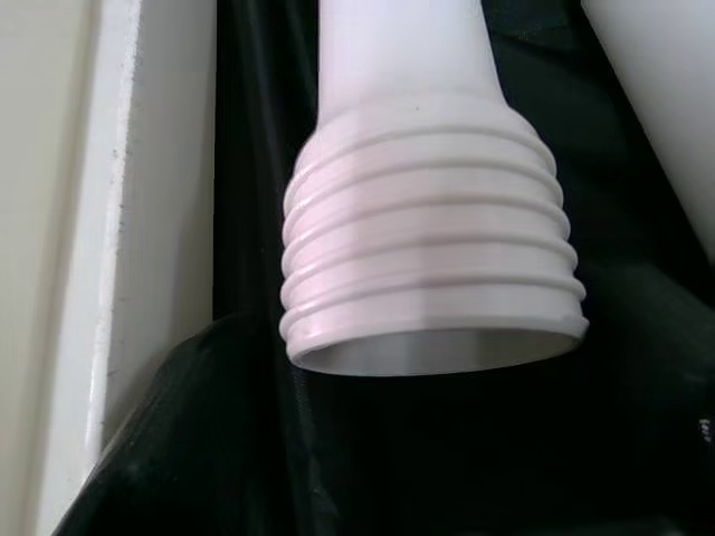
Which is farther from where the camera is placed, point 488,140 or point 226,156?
point 226,156

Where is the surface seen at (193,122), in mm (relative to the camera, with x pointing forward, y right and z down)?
(114, -42, -35)

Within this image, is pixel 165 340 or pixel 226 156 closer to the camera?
pixel 165 340

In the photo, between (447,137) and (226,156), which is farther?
(226,156)

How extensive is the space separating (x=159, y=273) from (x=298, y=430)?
0.133 feet

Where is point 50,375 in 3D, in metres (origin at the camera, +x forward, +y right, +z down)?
(0.081, -0.055, 0.020)

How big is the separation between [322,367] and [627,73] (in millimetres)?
103

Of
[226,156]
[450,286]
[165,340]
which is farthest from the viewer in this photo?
[226,156]

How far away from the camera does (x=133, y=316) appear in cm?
7.7

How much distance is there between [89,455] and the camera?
73 mm

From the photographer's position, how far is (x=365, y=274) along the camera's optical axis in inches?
2.51

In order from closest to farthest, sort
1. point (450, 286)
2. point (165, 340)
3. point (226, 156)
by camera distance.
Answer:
point (450, 286) < point (165, 340) < point (226, 156)

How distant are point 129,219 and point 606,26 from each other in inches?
4.83

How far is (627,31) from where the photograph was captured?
4.29 inches

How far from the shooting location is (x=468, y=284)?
0.202 feet

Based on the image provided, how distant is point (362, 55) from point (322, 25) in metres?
0.023

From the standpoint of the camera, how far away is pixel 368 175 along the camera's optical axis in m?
0.070

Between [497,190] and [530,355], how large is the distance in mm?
34

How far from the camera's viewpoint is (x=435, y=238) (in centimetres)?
6.3

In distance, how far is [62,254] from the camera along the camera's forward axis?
0.089m

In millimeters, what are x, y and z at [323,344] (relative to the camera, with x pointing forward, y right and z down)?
(66, -5, 12)

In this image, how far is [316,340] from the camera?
0.219 ft
